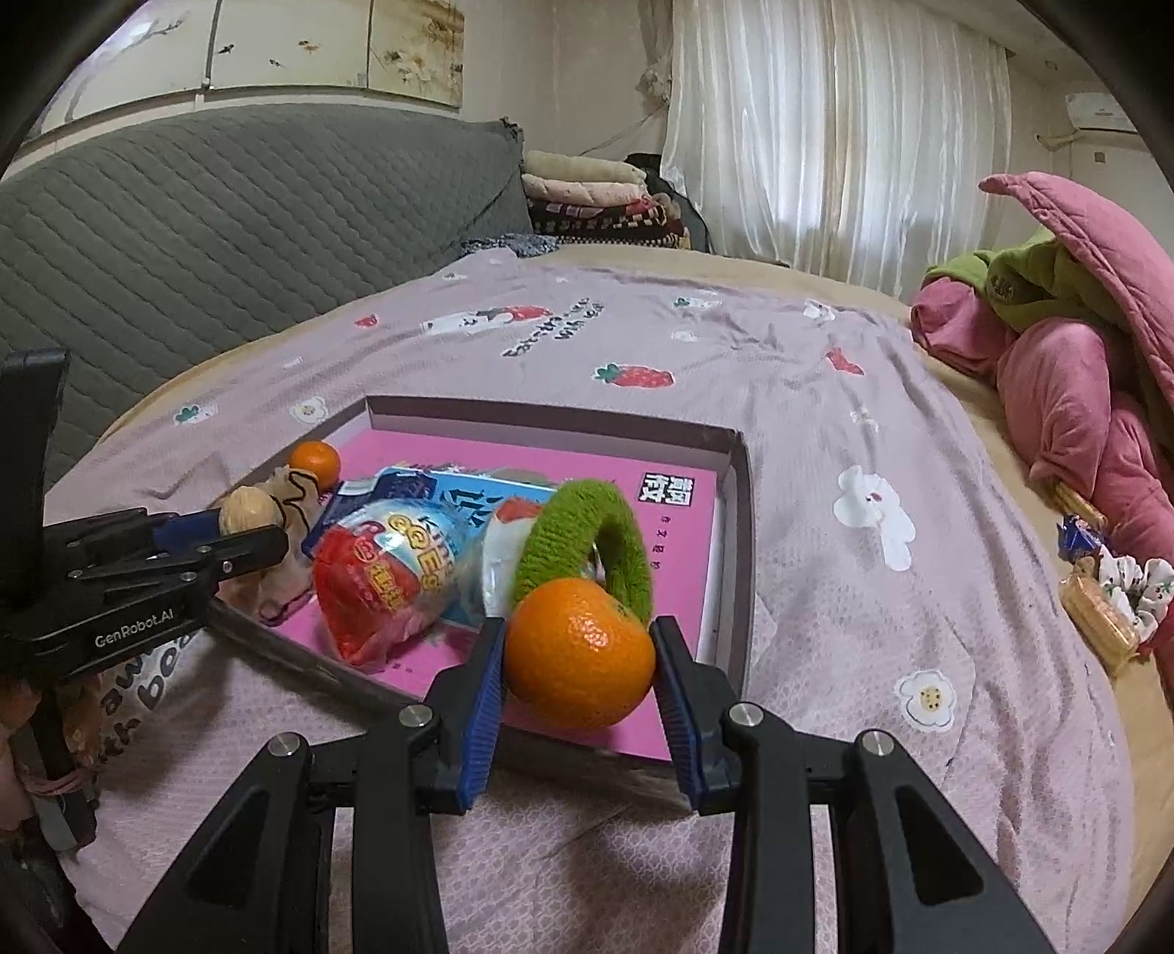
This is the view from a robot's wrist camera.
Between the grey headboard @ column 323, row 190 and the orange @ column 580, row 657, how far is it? approximately 1.143 m
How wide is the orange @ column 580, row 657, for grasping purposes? approximately 0.037 m
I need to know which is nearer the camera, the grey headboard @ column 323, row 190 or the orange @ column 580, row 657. the orange
